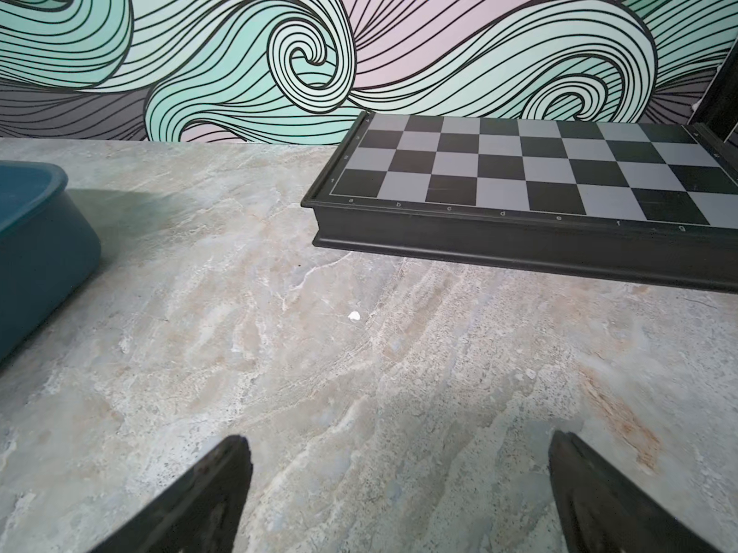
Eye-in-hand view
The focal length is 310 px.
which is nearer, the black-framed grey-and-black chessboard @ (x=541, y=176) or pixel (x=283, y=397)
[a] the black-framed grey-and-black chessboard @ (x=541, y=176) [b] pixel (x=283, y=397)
b
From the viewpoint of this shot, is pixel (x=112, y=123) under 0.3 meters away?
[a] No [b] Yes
a
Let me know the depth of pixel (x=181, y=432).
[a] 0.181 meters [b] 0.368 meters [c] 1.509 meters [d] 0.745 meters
a
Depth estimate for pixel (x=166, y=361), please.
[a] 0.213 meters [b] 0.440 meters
a
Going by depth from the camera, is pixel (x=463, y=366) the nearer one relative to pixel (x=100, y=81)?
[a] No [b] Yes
b
